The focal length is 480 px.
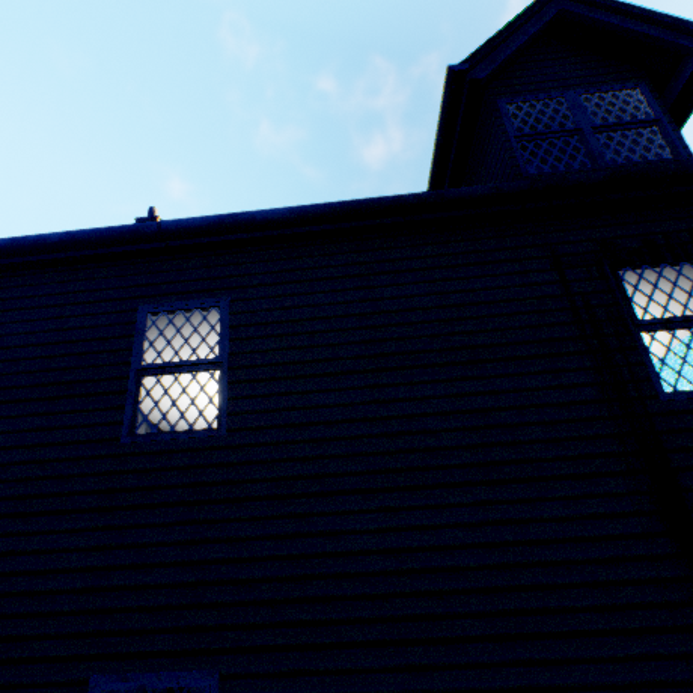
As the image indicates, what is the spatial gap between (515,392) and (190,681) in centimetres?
368

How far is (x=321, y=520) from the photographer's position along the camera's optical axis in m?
4.10

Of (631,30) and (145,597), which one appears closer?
(145,597)

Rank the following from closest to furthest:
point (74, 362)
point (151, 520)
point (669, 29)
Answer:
point (151, 520) → point (74, 362) → point (669, 29)

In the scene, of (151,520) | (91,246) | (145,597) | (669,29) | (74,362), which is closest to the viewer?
(145,597)

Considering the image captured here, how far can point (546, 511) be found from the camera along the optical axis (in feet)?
13.5

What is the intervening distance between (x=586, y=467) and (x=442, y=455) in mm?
1210

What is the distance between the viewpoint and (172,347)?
734cm

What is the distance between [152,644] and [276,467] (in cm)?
171

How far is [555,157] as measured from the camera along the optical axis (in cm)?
864

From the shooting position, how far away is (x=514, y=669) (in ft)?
11.7

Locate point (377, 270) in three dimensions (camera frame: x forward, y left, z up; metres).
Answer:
(5.38, -0.32, 0.82)

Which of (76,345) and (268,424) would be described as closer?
(268,424)

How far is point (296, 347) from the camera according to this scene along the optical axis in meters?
4.93

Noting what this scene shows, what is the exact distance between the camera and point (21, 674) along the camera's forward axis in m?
3.54

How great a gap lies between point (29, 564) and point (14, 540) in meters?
0.28

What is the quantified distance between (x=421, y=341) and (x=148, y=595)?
340cm

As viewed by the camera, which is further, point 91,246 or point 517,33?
point 517,33

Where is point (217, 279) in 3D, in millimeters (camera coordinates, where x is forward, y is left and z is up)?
(5385, 1469, 751)

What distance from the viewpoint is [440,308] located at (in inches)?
202

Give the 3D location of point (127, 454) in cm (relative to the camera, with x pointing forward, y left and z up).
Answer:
(441, 210, -103)

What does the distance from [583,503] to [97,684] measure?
418cm

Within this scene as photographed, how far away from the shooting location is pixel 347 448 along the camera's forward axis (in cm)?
441
